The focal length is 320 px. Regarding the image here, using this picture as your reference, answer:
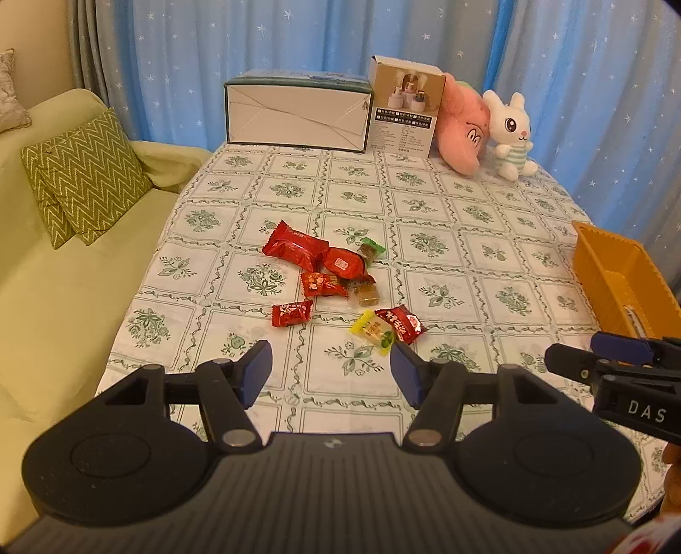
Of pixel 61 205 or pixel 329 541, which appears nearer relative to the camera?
pixel 329 541

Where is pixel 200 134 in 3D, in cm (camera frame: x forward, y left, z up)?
(106.4, 50.1, 51.0)

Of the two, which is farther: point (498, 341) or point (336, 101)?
point (336, 101)

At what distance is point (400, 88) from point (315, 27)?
1.421 ft

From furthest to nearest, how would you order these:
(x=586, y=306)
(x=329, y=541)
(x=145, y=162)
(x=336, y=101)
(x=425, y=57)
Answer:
(x=145, y=162)
(x=425, y=57)
(x=336, y=101)
(x=586, y=306)
(x=329, y=541)

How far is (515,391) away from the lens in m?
0.072

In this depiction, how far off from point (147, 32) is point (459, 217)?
1.213 m

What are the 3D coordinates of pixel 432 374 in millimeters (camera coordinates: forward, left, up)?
(99, -33, -35)

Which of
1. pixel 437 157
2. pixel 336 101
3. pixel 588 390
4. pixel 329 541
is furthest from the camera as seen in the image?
pixel 437 157

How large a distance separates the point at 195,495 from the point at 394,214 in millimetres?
439

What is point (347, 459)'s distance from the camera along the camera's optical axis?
0.178ft

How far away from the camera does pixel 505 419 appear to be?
0.060 m

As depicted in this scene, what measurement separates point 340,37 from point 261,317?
0.847m

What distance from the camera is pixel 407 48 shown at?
2.282ft

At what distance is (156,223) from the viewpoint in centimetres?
91.4

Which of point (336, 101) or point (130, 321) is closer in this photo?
point (130, 321)

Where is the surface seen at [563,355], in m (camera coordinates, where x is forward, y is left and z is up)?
(0.158, -0.147, -0.055)

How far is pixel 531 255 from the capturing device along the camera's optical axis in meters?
0.420

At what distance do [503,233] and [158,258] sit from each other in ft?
1.614

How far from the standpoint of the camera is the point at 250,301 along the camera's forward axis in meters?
0.320

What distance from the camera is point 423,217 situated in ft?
1.479

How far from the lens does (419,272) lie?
1.227ft

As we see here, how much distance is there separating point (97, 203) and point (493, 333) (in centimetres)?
112.7
